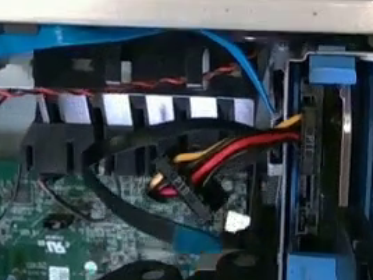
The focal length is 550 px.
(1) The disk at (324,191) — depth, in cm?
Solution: 20.2 cm
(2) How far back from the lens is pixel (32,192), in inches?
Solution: 14.9 in
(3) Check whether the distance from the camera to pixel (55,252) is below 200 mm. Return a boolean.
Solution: false
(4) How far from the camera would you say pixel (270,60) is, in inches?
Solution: 9.4 in
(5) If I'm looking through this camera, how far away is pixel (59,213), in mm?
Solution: 377 mm
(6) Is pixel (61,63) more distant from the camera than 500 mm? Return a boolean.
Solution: false
